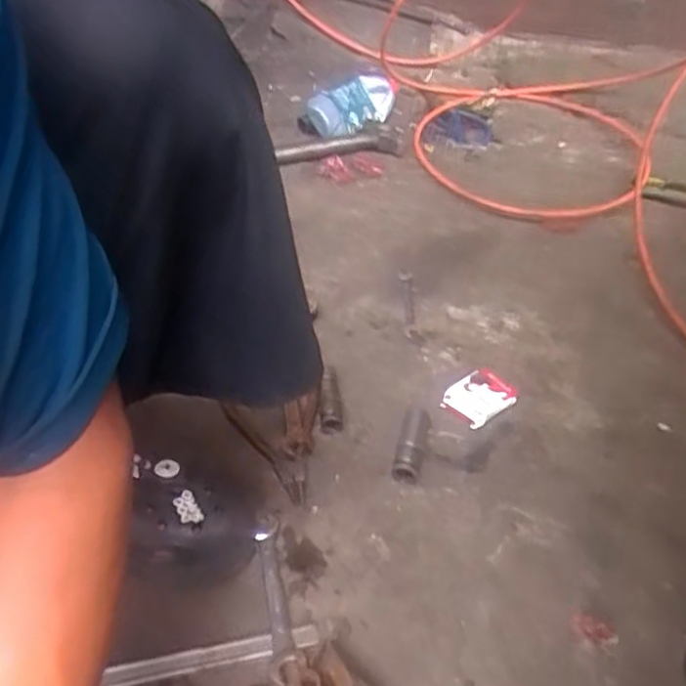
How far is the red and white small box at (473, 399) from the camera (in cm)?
71.0
